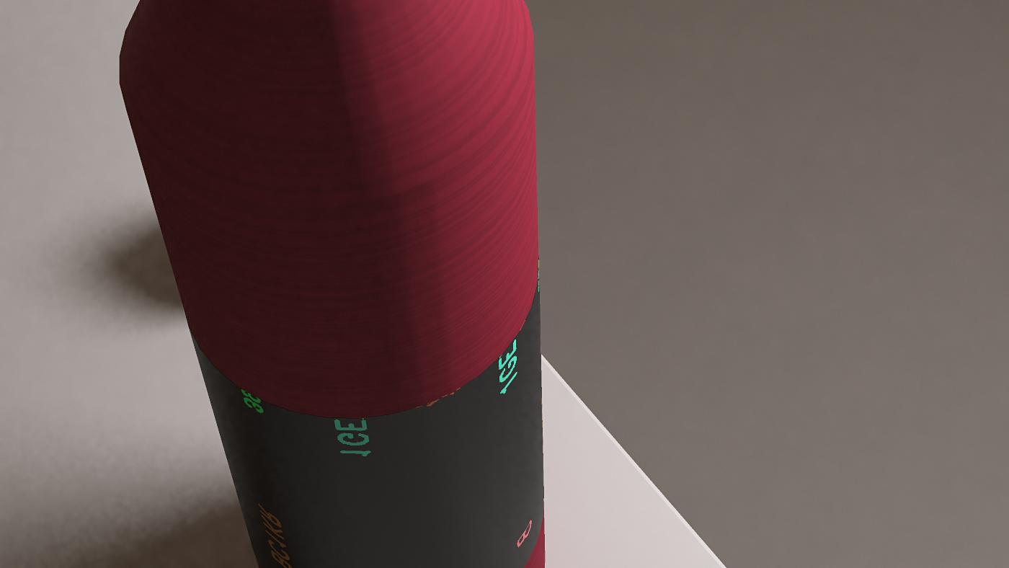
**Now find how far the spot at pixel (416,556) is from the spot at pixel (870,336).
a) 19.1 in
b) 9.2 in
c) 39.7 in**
c)

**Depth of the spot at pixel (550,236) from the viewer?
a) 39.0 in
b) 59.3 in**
b)

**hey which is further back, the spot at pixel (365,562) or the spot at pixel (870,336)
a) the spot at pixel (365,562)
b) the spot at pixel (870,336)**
b)

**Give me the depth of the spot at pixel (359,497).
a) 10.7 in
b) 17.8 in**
b)

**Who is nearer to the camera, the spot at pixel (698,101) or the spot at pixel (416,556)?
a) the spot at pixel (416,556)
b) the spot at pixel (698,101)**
a)

